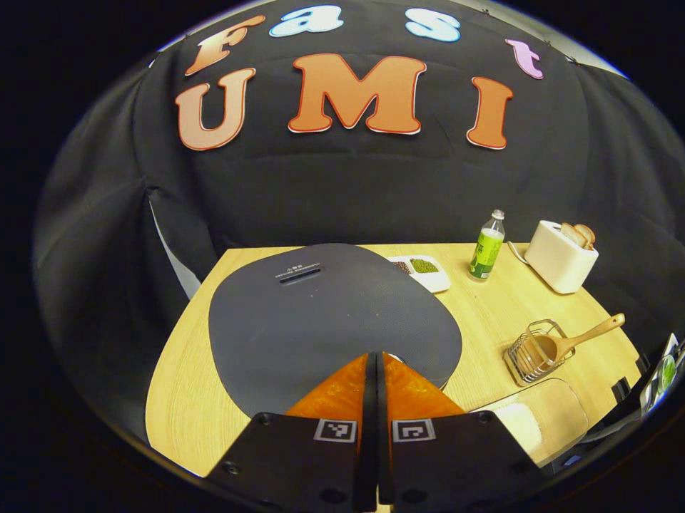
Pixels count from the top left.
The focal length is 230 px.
From where the picture was taken, point column 334, row 132 is about 52.2 cm away.
From where the picture was taken, the bottle @ column 486, row 245 is about 47.1 cm away.
From where the picture was taken, the divided dish @ column 422, row 271 is about 57.3 cm away.
From where the picture was taken, the rice cooker @ column 330, row 323 is about 17.7 cm away.
From where the picture was taken, point column 188, row 207 is about 75.4 cm away.
From where the picture was taken, the counter @ column 499, row 313 is about 43.7 cm away.
Relative to the camera, the chopstick holder @ column 523, row 363 is deeper than point column 312, row 428 by 19.3 cm.
In the comparison between point column 523, row 320 and point column 280, row 331, the closer to the camera is point column 280, row 331.
